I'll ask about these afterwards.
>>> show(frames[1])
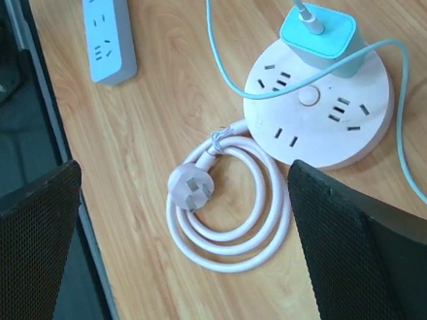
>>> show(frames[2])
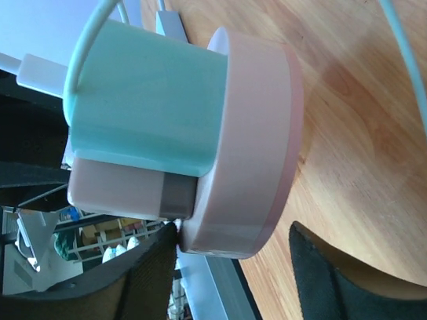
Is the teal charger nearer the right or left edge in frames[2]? left
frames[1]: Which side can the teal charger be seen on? right
